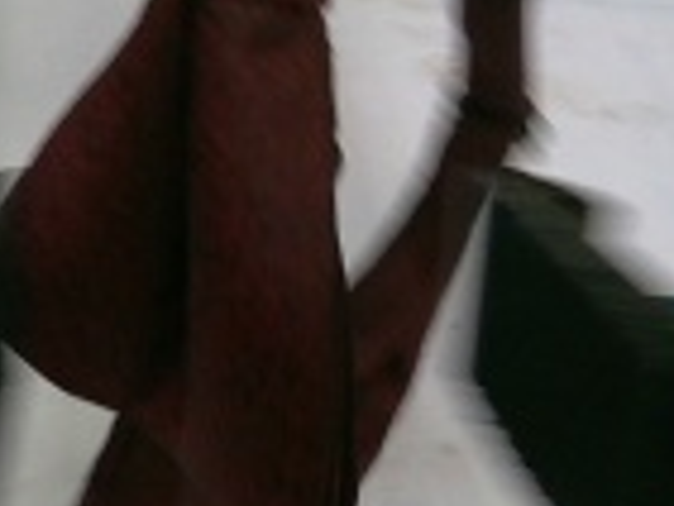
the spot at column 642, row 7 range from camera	0.400 metres
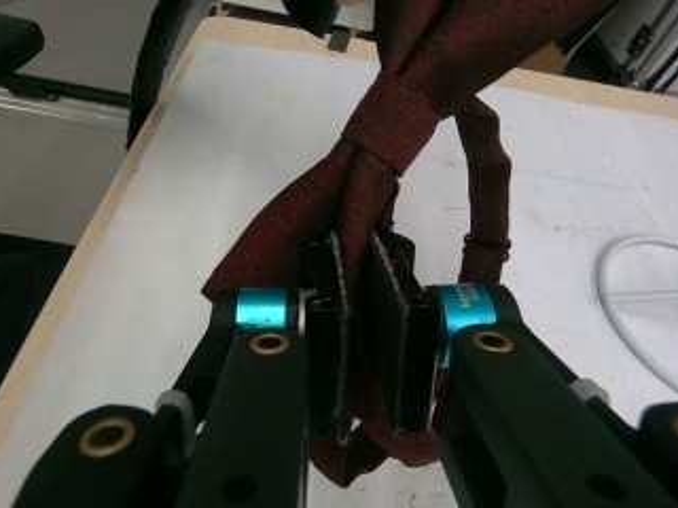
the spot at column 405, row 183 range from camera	0.338 metres
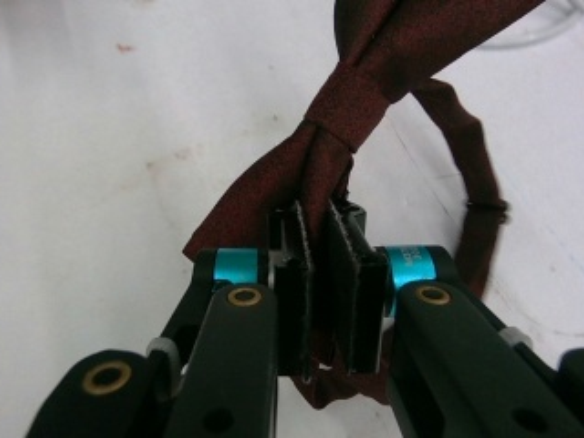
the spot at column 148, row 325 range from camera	0.166 metres
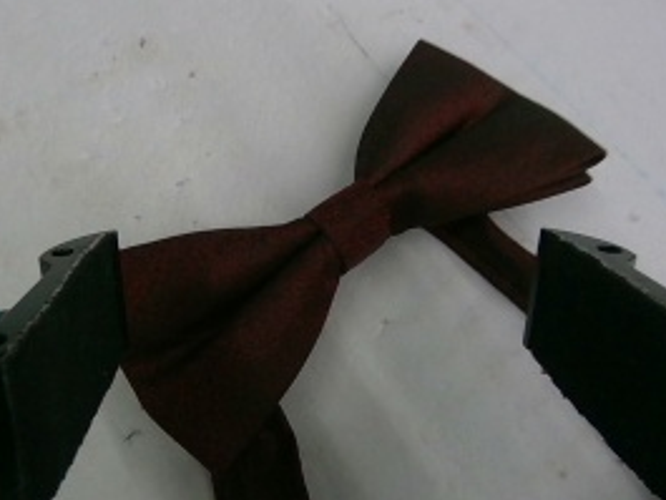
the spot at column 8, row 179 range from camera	0.147 metres
